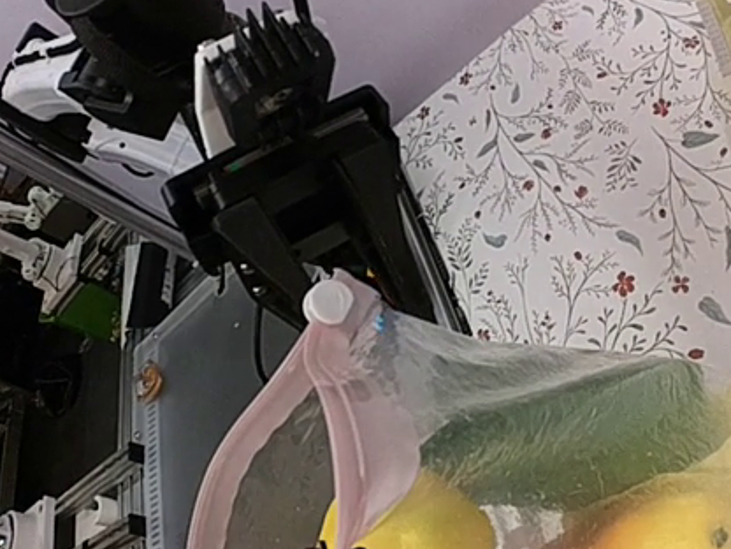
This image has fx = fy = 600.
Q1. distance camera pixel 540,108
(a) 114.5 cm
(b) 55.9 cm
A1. b

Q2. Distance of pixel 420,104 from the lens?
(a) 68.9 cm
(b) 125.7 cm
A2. a

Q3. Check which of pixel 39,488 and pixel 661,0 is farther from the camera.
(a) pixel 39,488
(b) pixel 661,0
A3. a

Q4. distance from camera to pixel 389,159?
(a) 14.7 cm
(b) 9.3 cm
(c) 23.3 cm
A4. c

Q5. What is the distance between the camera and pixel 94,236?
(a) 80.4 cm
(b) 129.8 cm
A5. b

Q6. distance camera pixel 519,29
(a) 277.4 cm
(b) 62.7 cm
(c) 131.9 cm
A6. b

